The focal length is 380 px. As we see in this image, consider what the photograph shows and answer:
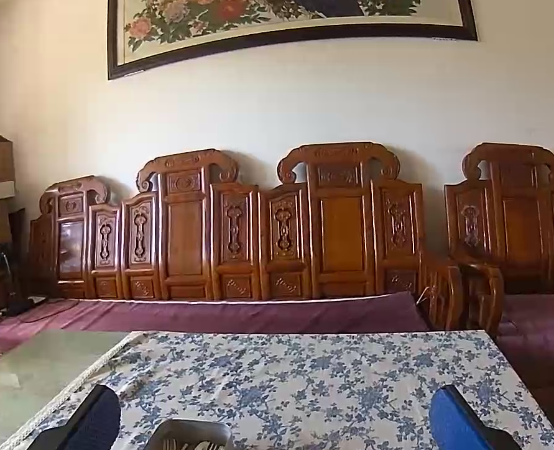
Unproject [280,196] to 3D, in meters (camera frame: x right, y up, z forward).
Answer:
(0.013, 0.126, 1.665)

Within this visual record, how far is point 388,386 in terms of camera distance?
67.7 centimetres

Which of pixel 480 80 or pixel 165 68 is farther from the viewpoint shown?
pixel 165 68

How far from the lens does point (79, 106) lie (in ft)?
6.140

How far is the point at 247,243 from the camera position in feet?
5.472

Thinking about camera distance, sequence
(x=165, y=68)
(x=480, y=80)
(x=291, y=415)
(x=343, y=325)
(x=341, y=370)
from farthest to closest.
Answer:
(x=165, y=68) > (x=480, y=80) > (x=343, y=325) > (x=341, y=370) > (x=291, y=415)

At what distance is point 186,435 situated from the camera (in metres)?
0.531

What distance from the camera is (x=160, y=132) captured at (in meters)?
1.801

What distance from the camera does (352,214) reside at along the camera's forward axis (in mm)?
1587

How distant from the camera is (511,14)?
4.570 feet

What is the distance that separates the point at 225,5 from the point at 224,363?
5.312 ft

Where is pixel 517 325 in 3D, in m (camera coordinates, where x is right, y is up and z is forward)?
(0.780, -0.294, 1.030)

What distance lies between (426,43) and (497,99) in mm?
400

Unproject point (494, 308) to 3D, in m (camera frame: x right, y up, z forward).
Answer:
(0.607, -0.212, 0.925)

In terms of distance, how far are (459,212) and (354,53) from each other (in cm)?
83.6

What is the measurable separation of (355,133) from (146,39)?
115.5cm

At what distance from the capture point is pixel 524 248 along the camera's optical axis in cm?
140.6

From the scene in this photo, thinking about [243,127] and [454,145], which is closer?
[454,145]

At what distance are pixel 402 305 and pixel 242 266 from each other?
69.8 centimetres

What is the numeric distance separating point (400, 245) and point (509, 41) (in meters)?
1.142

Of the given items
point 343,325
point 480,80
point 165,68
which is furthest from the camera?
point 165,68

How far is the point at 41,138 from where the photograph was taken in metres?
1.942

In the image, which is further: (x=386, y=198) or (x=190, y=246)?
(x=190, y=246)
